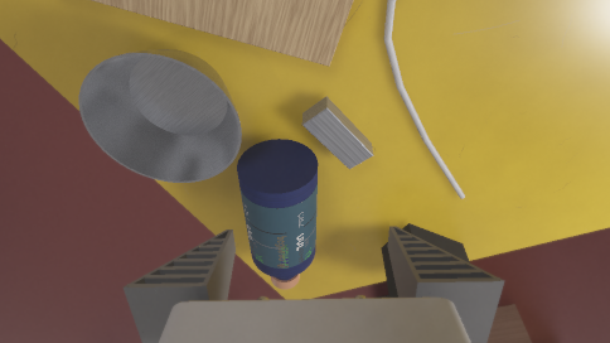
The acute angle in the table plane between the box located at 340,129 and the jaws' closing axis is 51 deg.
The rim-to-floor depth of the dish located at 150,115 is 3.7 cm.
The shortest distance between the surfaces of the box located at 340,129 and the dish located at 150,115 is 4.6 cm.
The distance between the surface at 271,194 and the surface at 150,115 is 11.4 cm.
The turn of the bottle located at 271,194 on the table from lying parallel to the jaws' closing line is 88 deg.
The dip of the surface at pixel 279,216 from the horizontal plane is 4 deg.
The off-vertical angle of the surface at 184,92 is 90 deg.
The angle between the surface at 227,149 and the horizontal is 69 deg.
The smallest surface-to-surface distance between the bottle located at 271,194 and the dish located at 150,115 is 0.9 cm.
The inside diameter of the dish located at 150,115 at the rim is 10.0 cm.
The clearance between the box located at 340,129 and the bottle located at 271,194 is 1.0 cm.
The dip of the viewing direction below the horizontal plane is 47 deg.
